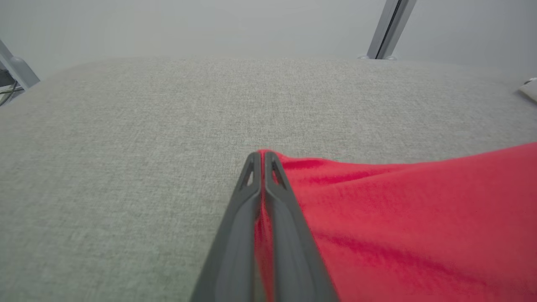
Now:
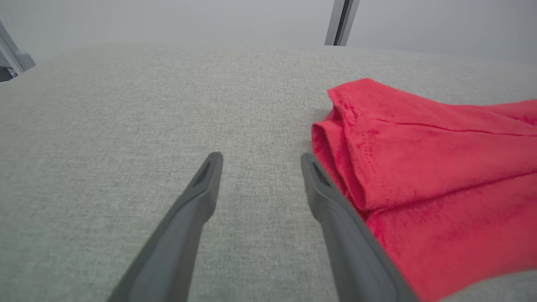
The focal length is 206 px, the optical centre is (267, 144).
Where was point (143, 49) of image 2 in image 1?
[156, 77]
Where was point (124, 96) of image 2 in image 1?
[133, 196]
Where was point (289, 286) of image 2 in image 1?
out of view
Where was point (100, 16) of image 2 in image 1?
[103, 16]
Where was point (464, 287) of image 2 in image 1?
out of view
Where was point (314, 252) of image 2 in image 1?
out of view
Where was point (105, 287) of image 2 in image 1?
out of view
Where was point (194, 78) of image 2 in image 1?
[245, 148]
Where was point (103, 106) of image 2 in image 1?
[97, 225]
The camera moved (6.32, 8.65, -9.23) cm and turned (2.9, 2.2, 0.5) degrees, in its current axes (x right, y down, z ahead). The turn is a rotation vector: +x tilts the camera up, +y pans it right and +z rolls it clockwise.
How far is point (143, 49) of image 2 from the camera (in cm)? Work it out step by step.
In image 1: (156, 77)
Lens distortion: small
With the camera's turn undone = (156, 77) rotated by (-2.9, -2.2, -0.5) degrees = (147, 88)
Disparity in y = 88 - 49 = 39 px
Pixels from centre = 88 - 144 = -56 px
Depth = (focal length * move down - pixels from centre * move ahead) / disparity = (206 * 8.65 - (-56) * (-9.23)) / 39 = (1781.9 - 516.88) / 39 = 1265.02 / 39 = 32.4 cm
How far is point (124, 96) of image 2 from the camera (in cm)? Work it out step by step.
In image 1: (133, 196)
Lens distortion: small
With the camera's turn undone = (133, 196) rotated by (-2.9, -2.2, -0.5) degrees = (120, 210)
Disparity in y = 210 - 96 = 114 px
Pixels from centre = 210 - 144 = 66 px
Depth = (focal length * move down - pixels from centre * move ahead) / disparity = (206 * 8.65 - 66 * (-9.23)) / 114 = (1781.9 - (-609.18)) / 114 = 2391.08 / 114 = 21.0 cm
